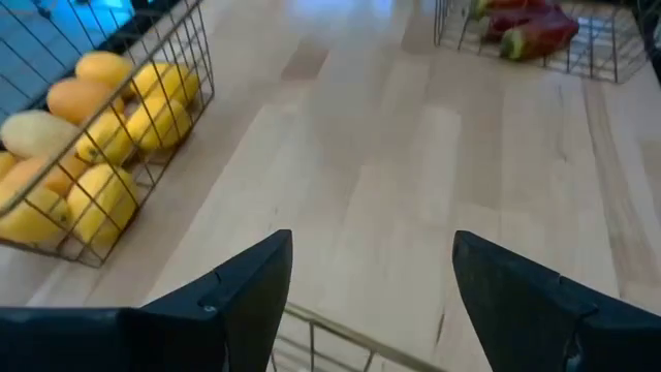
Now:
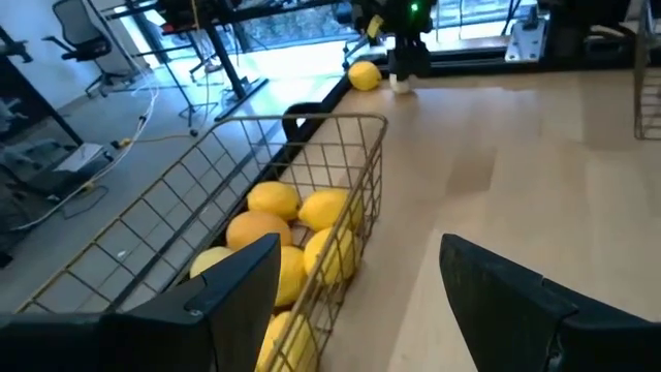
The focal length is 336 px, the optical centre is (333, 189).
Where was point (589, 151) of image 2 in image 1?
[402, 51]
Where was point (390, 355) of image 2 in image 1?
[204, 203]
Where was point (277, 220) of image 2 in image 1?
[106, 89]
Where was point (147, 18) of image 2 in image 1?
out of view
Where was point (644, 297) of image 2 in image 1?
[397, 156]
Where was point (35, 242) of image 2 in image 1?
out of view
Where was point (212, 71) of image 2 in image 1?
out of view
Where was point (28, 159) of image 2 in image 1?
out of view
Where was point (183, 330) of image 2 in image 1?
on the gripper
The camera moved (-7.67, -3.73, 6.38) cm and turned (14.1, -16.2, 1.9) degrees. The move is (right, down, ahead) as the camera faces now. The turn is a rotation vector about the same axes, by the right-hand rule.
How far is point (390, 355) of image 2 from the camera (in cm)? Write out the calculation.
Same point in image 1: (204, 203)
Lens distortion: small
Corrected for the turn = (204, 203) rotated by (-14.1, 16.2, -1.9) degrees = (304, 288)
Disparity in x = 304 - 390 = -86 px
Pixels from centre = 304 - 333 = -29 px
Depth = (focal length × move right - pixels from centre × move ahead) / disparity = (336 × (-7.67) - (-29) × 6.38) / (-86) = (-2577.12 - (-185.02)) / (-86) = -2392.1 / (-86) = 27.8 cm
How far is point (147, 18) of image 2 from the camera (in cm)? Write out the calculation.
Same point in image 1: out of view, so can't triangulate
Depth by eye ≈ 366.8 cm
